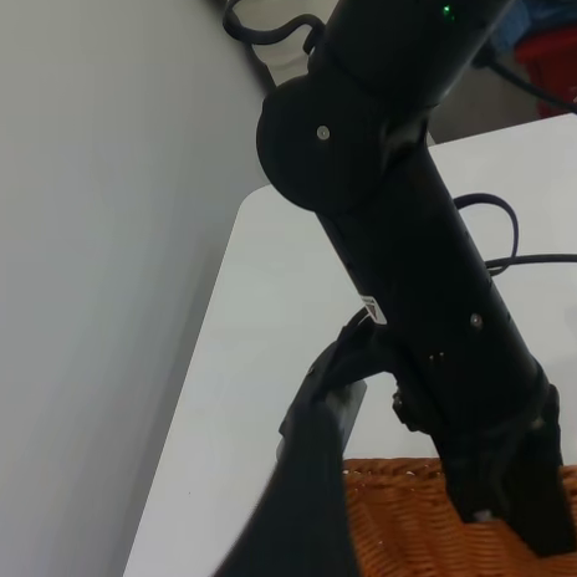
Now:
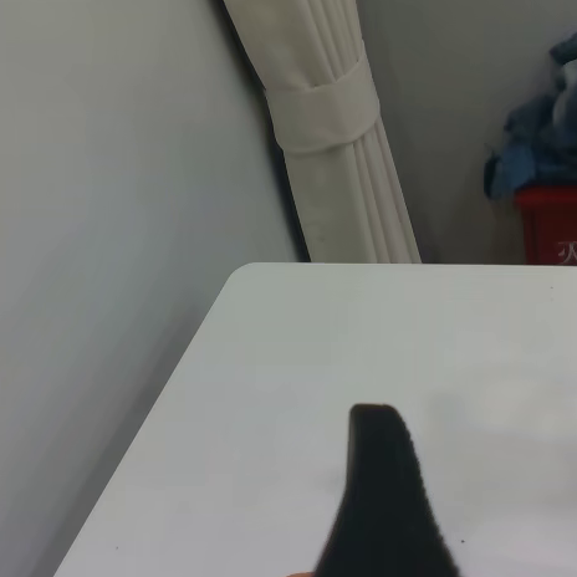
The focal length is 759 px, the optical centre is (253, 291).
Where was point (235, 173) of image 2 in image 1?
[220, 96]
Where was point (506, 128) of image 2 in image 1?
out of view
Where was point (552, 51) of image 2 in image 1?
out of view
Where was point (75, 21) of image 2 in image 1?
out of view
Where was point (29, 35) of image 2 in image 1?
out of view
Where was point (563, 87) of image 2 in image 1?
out of view
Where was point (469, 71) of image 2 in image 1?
out of view
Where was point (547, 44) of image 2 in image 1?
out of view
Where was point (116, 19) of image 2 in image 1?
out of view
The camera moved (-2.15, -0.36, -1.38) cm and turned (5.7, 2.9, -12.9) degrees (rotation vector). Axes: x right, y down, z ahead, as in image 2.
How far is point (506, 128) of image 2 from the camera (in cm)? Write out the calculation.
In image 1: out of view, so can't triangulate
Estimated depth ≈ 109.3 cm
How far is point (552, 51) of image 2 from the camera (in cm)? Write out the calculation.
In image 1: out of view, so can't triangulate
Estimated depth ≈ 100.9 cm
